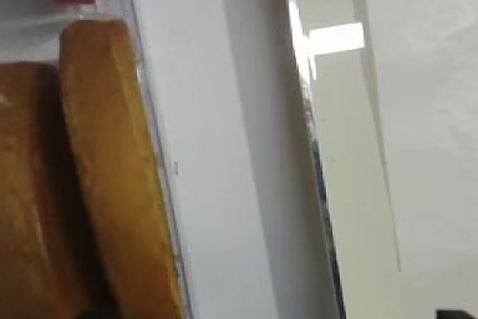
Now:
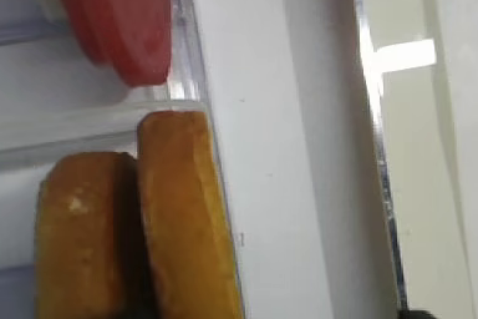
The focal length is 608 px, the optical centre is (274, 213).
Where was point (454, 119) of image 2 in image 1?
[375, 50]
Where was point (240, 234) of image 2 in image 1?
[174, 163]
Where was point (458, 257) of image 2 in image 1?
[380, 181]
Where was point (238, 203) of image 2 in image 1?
[171, 131]
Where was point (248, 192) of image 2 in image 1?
[180, 120]
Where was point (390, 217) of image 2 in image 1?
[312, 139]
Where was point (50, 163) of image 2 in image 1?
out of view
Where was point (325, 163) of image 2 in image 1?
[254, 93]
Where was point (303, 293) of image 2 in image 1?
[235, 217]
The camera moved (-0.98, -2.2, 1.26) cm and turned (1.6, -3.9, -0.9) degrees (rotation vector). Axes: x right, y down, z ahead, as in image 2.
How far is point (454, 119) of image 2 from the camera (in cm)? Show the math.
Match in image 1: (375, 50)
Lens distortion: small
Corrected for the turn = (375, 50) rotated by (-1.6, 3.9, 0.9) degrees = (420, 68)
Disparity in y = 68 − 119 = -51 px
Pixels from centre = 68 − 213 = -145 px
Depth = (focal length × move down − pixels from centre × move ahead) / disparity = (608 × (-2.2) − (-145) × 1.26) / (-51) = (-1337.6 − (-182.7)) / (-51) = -1154.9 / (-51) = 22.6 cm
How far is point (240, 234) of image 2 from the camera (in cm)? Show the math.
Match in image 1: (174, 163)
Lens distortion: small
Corrected for the turn = (174, 163) rotated by (-1.6, 3.9, 0.9) degrees = (217, 179)
Disparity in y = 179 − 234 = -55 px
Pixels from centre = 179 − 213 = -34 px
Depth = (focal length × move down − pixels from centre × move ahead) / disparity = (608 × (-2.2) − (-34) × 1.26) / (-55) = (-1337.6 − (-42.84)) / (-55) = -1294.76 / (-55) = 23.5 cm
